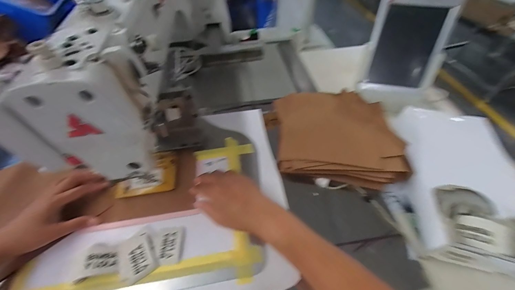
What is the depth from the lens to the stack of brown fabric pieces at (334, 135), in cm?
49.2
